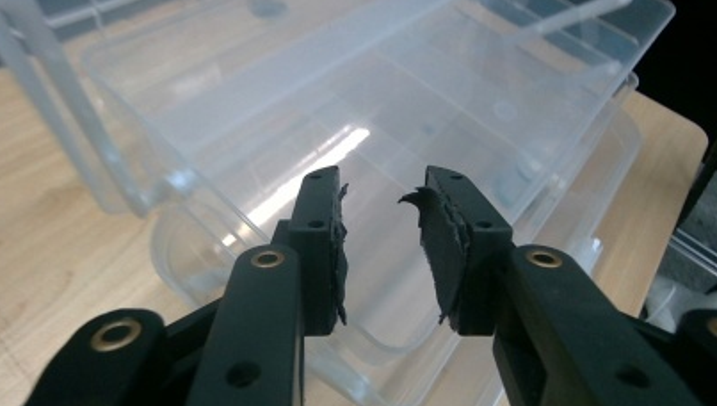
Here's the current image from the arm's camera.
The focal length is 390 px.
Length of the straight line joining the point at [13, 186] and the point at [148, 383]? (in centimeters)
36.0 centimeters
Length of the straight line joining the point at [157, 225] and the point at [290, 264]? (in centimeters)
27.9 centimeters
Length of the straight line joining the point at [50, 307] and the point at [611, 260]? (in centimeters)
45.6 centimeters
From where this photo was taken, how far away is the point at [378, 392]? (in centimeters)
26.0 centimeters
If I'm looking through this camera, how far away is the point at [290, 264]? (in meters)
0.074 meters
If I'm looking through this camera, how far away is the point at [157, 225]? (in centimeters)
30.9 centimeters
